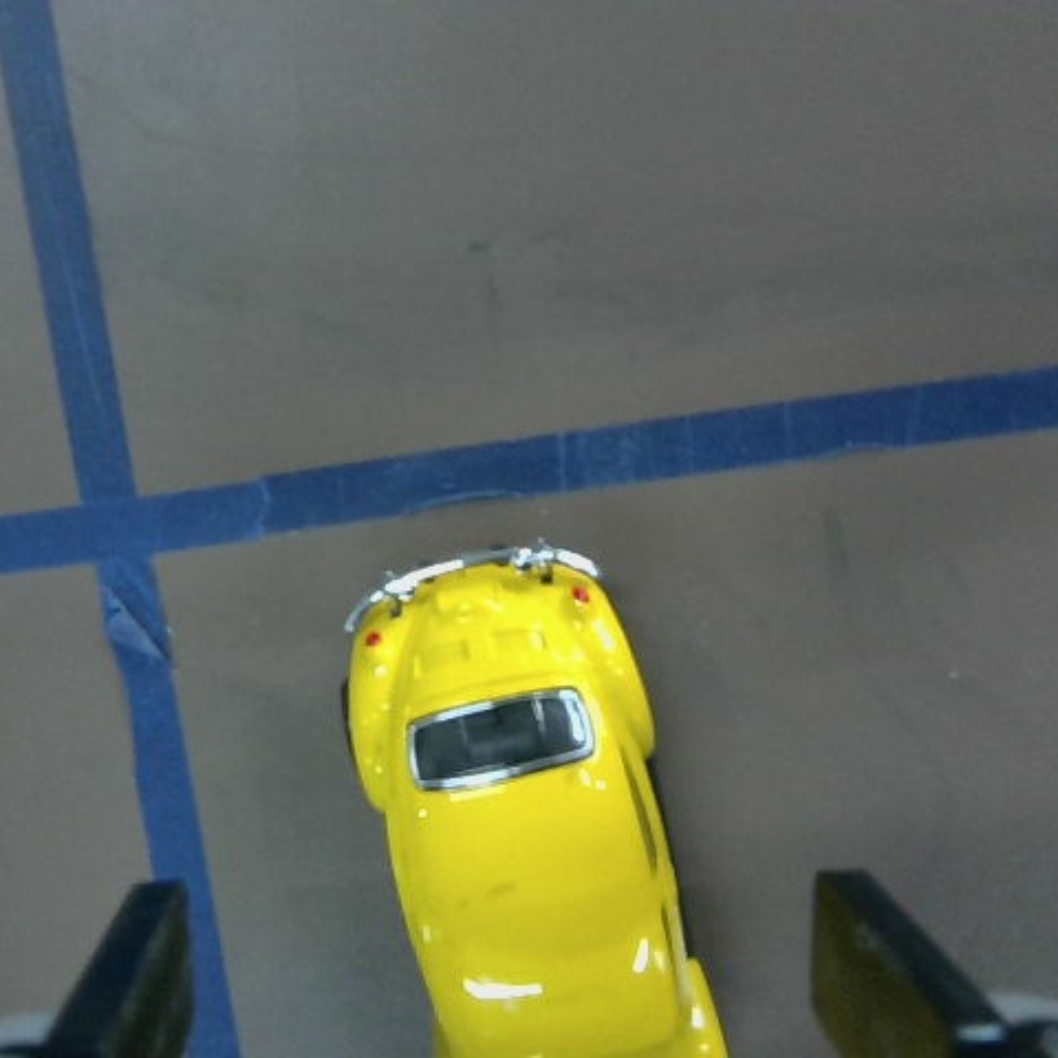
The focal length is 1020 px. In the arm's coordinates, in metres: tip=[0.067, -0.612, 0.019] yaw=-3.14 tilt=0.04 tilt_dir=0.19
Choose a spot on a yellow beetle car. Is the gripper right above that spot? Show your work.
Yellow beetle car: at (499, 726)
Going straight down, the gripper lands at: (496, 905)
Gap right in the picture ≈ 0.000 m
Gap up in the picture ≈ 0.031 m
Picture right, in the arm's axes = (cos(yaw), sin(yaw)) = (cos(-3.14), sin(-3.14)) = (-1.000, -0.002)
Picture up, in the arm's axes = (-sin(yaw), cos(yaw)) = (0.002, -1.000)
Move = gap right × picture right + gap up × picture up = 0.000 × (-1.000, -0.002) + 0.031 × (0.002, -1.000) = (0.000, -0.031) m
Goal = tip + move = (0.067, -0.612) + (0.000, -0.031) = (0.067, -0.643) m
Length of the move = √(0.000² + (-0.031)²) = 0.031 m
Lined up (within 0.02 m)? 0.031 ≥ 0.02, so no
